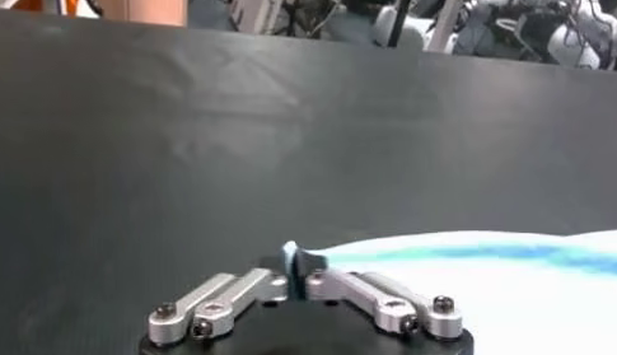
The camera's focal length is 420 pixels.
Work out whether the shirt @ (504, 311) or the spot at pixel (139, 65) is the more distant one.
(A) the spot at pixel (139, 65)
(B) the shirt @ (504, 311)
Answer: A
